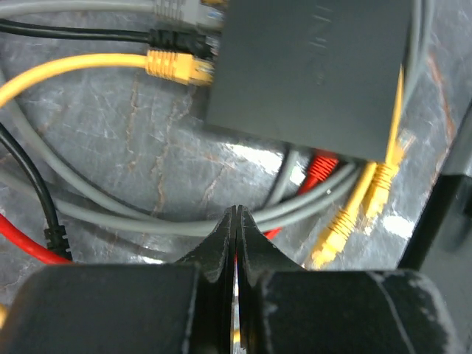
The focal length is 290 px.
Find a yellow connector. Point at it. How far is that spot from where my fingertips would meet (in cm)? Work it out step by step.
Where the fingertips would meet: at (236, 214), depth: about 14.9 cm
Yellow connector: at (181, 68), depth: about 14.5 cm
Ahead = object depth - fingertip depth = 14.5 - 14.9 = -0.4 cm
Right of the fingertips: about -2.8 cm
Down from the fingertips: about -7.4 cm
Total distance = sqrt(ahead^2 + right^2 + down^2) = sqrt((-0.4)^2 + (-2.8)^2 + (-7.4)^2) = 7.9 cm
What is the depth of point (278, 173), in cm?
18.5
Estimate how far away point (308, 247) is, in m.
0.191
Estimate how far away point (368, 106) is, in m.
0.155
